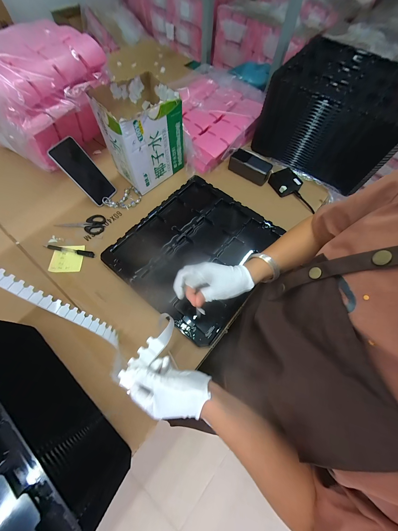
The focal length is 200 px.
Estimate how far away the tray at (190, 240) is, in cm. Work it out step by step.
Endpoints: (244, 205), (153, 308)
Actual size ≈ 36.3 cm
Size in the image = √((244 - 153)² + (308 - 205)²) = 137 px
Distance = focal length × actual size / size in the image = 200 × 36.3 / 137 = 53.0 cm
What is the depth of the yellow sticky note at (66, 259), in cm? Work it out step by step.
Endpoints: (50, 260), (83, 260)
Actual size ≈ 8.4 cm
Size in the image = 83 - 50 = 33 px
Distance = focal length × actual size / size in the image = 200 × 8.4 / 33 = 50.9 cm
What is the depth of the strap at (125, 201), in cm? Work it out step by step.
Endpoints: (105, 205), (139, 191)
Actual size ≈ 10.8 cm
Size in the image = √((139 - 105)² + (205 - 191)²) = 37 px
Distance = focal length × actual size / size in the image = 200 × 10.8 / 37 = 58.4 cm
